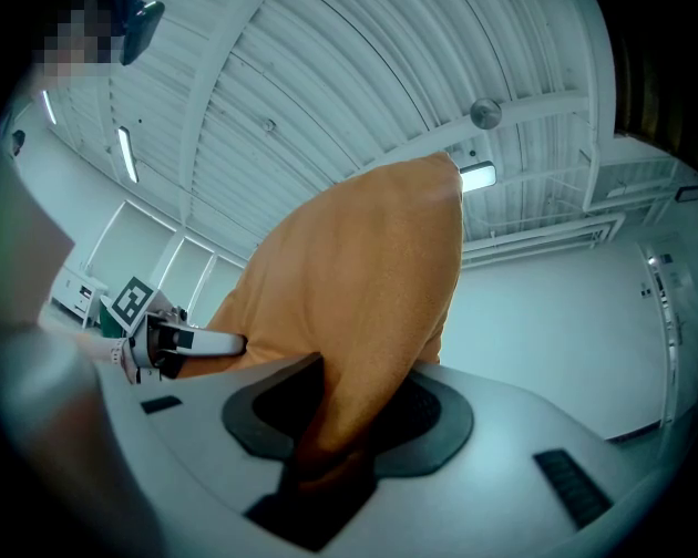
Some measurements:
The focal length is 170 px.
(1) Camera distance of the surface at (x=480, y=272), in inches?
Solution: It's about 70.6 inches away.
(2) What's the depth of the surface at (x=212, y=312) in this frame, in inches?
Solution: I'd say 121.7 inches.
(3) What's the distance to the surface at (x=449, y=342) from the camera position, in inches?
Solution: Roughly 67.6 inches.
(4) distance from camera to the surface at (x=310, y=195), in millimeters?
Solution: 1863 millimeters from the camera.
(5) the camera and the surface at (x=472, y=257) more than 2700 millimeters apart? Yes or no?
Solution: No.
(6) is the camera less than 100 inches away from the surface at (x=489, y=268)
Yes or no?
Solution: Yes.
